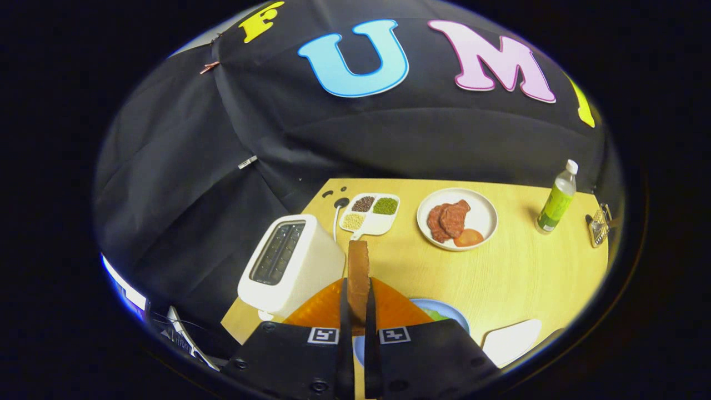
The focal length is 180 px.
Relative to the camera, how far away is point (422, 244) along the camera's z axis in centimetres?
39.9

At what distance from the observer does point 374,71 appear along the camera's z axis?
36.8cm

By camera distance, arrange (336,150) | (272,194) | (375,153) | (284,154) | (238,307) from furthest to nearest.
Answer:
(272,194) → (284,154) → (336,150) → (375,153) → (238,307)

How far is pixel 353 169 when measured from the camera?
2.397 ft

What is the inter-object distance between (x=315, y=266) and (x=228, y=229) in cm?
67.0

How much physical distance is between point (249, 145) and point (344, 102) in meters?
0.565

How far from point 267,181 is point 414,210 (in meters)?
0.762

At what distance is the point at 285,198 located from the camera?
948mm

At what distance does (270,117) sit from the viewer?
64.0cm

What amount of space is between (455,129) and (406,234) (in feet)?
1.213

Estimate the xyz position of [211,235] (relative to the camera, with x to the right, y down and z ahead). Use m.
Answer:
(-0.668, 0.146, 0.605)

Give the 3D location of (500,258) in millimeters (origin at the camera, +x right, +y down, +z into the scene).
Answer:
(306, 128, 295)

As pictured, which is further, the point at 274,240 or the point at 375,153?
the point at 375,153

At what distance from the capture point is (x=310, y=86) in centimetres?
47.3

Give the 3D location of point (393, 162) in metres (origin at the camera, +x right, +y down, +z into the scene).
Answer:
(0.117, -0.183, 0.620)

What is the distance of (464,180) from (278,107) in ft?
2.577

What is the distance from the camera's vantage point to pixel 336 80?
0.427 metres

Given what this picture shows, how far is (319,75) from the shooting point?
0.423m

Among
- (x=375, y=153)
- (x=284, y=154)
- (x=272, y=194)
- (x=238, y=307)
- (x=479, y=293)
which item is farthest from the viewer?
(x=272, y=194)

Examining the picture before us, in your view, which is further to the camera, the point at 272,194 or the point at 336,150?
the point at 272,194

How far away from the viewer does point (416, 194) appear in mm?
543

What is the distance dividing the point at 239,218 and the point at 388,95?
84.8 cm

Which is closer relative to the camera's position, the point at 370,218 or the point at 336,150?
the point at 370,218
